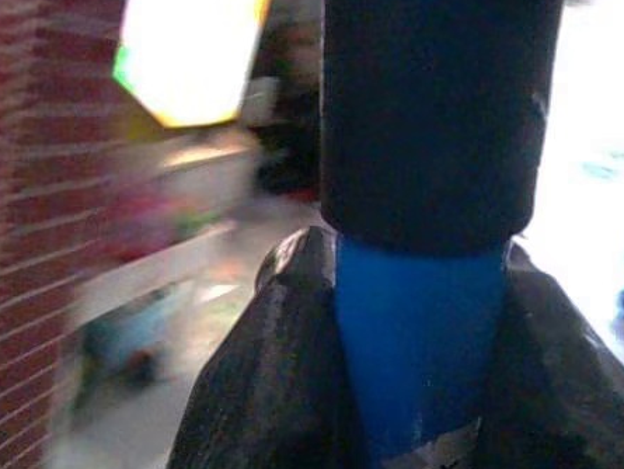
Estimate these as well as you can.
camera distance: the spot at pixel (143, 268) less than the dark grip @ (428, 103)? No.
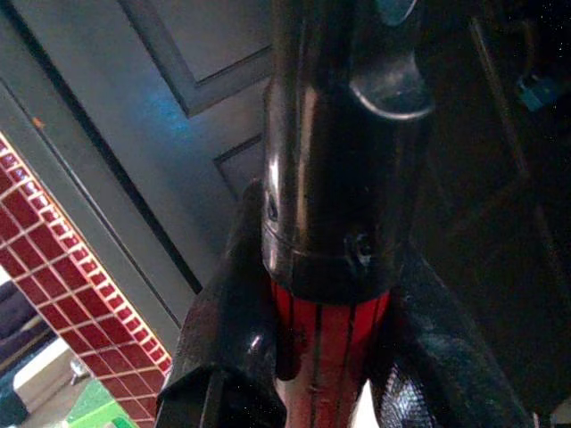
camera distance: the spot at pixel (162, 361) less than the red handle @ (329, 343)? No.
